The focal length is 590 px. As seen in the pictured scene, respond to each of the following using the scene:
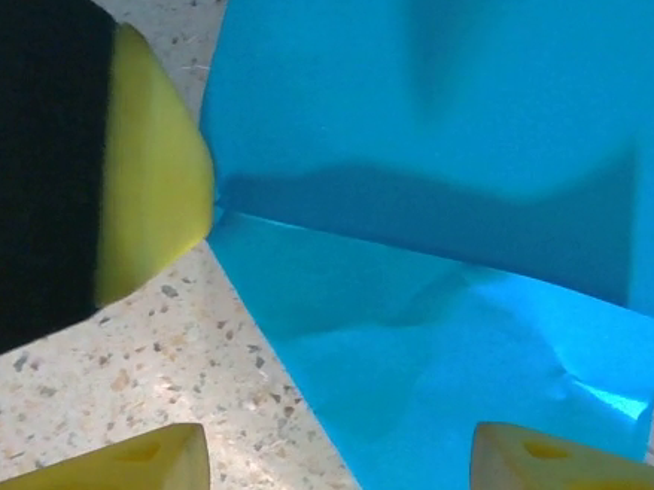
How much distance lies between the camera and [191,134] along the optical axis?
8.8 centimetres

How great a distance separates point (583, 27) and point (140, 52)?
9.9cm

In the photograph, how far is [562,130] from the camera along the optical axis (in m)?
0.125

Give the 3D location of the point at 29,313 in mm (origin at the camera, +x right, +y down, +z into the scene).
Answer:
(-32, 7, 62)

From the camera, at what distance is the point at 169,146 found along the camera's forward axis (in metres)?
0.078

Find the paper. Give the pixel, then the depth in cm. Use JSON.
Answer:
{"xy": [477, 97], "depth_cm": 13.1}

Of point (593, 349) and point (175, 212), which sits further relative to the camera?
point (593, 349)

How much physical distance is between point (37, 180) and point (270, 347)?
0.084 meters

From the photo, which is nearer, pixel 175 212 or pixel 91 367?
pixel 175 212

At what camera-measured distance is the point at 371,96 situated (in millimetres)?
137

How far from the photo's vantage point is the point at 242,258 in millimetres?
142

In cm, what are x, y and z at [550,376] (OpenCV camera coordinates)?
(4.6, 2.7, 12.1)

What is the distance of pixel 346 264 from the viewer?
0.135 m

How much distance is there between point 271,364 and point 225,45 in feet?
0.265

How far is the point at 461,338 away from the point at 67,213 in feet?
0.285

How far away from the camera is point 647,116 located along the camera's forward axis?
0.399 feet

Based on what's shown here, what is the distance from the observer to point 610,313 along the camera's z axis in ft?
0.390

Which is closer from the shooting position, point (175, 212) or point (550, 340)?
point (175, 212)
